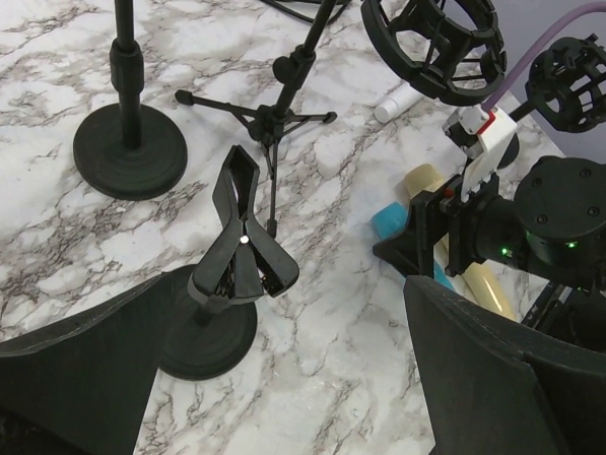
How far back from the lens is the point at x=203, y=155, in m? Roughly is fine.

approximately 0.45 m

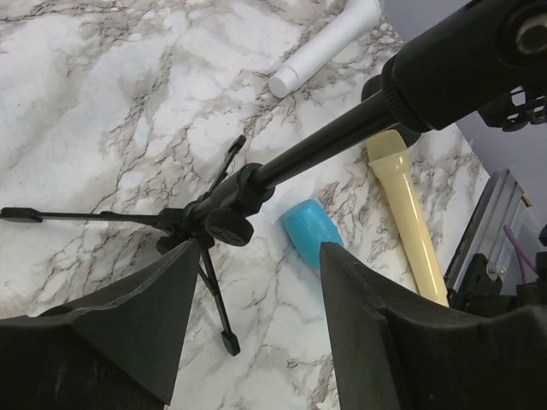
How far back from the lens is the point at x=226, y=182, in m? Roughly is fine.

approximately 0.16 m

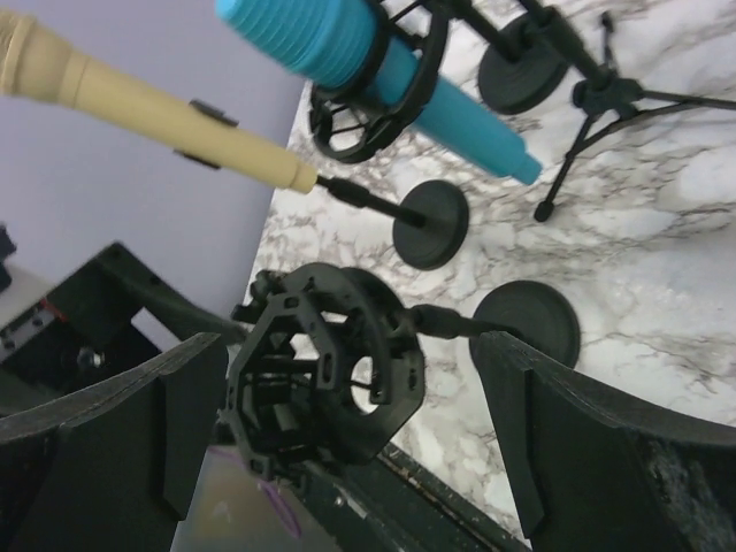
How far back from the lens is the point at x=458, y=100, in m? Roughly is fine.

approximately 0.25 m

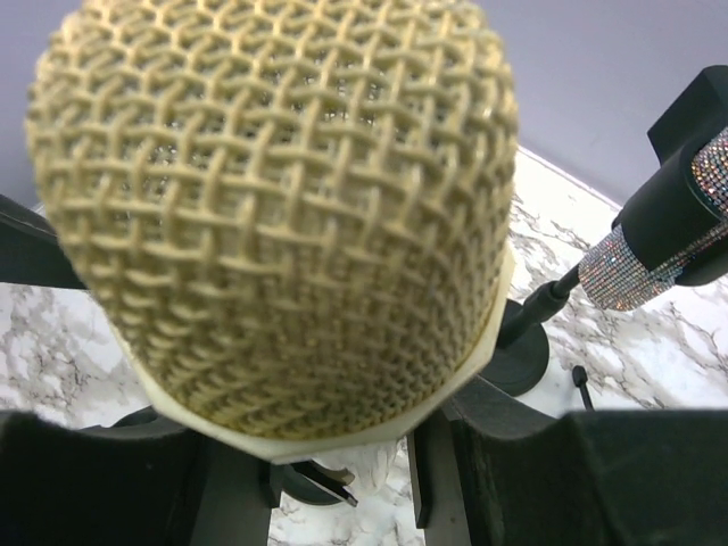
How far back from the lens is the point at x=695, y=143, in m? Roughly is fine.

approximately 0.17 m

